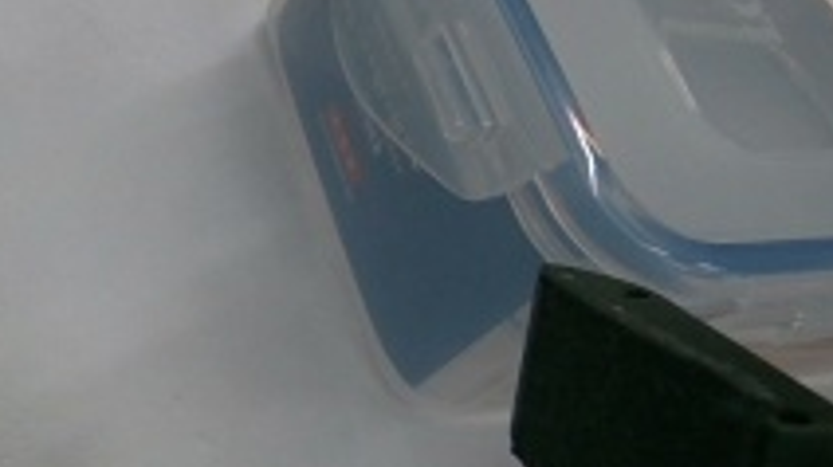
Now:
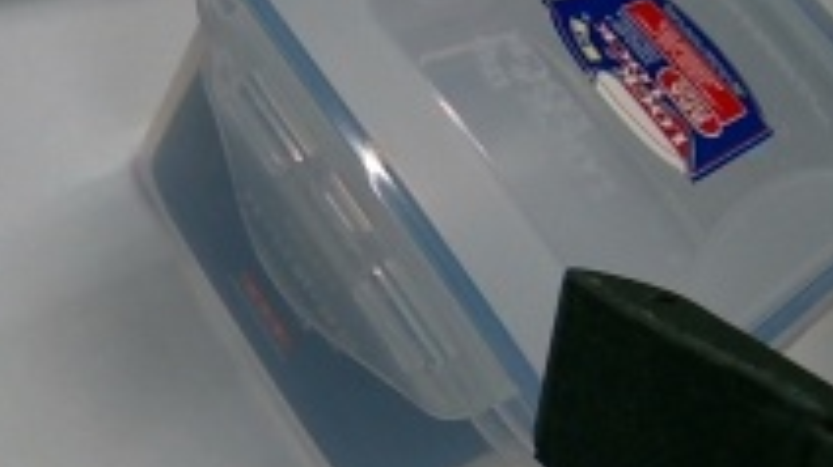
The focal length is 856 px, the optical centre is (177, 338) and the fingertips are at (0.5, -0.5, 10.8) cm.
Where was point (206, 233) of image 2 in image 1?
[305, 74]
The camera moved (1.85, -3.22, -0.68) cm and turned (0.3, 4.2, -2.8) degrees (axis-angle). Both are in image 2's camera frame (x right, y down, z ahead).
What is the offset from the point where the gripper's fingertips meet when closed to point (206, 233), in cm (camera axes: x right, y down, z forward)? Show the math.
In image 1: (305, 74)
Lens distortion: small
Without the rotation = (305, 74) rotated by (-0.3, -4.2, 2.8) degrees = (254, 86)
Shift in y = 86 − 233 = -147 px
Pixels from centre = 86 − 338 = -252 px
Depth = (focal length × move down − pixels from centre × move ahead) / shift = (856 × (-3.22) − (-252) × (-0.68)) / (-147) = (-2756.32 − 171.36) / (-147) = -2927.68 / (-147) = 19.9 cm
Right of the camera = (x − centre x) × depth / focal length = (206 − 177) × 19.9 / 856 = 0.7 cm
Down from the camera = (y − centre y) × depth / focal length = (233 − 338) × 19.9 / 856 = -2.4 cm
Offset = (right, down, depth) − fingertips = (0.7, -2.4, 19.9) − (0.5, -0.5, 10.8) = (0.2, -1.9, 9.1) cm
Is that point where the fingertips would close? no
